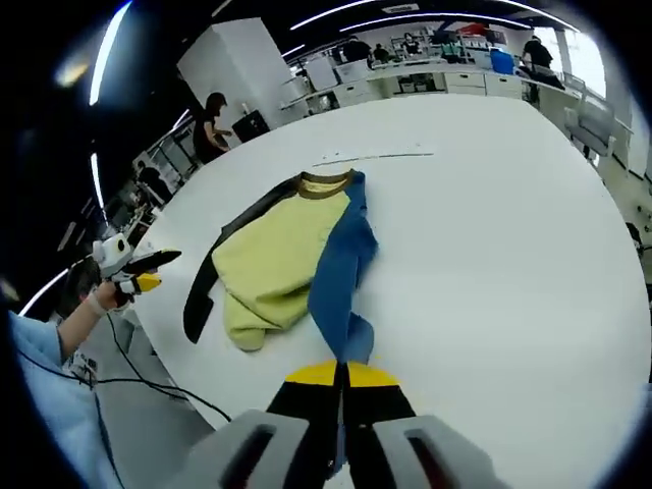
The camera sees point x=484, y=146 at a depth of 33.3 cm.
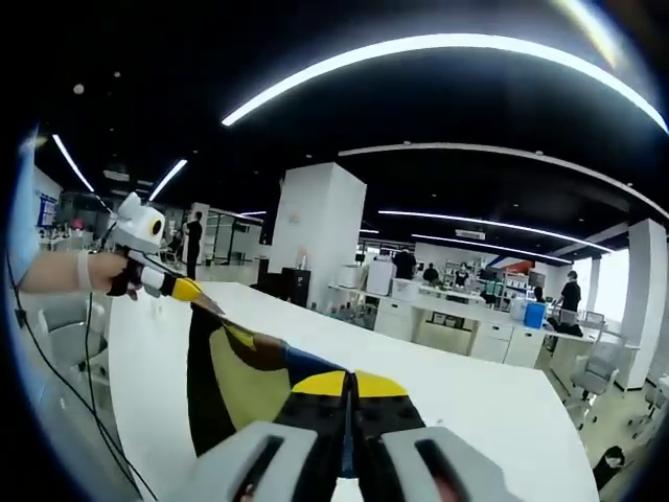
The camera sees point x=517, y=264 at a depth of 511.4 cm.
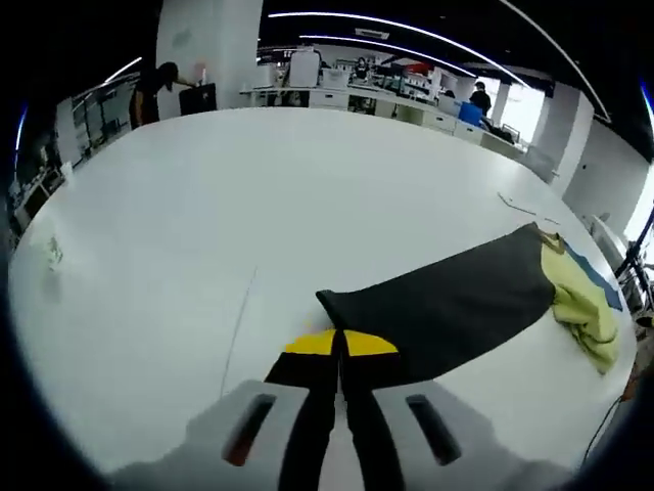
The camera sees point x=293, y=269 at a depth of 18.7 cm.
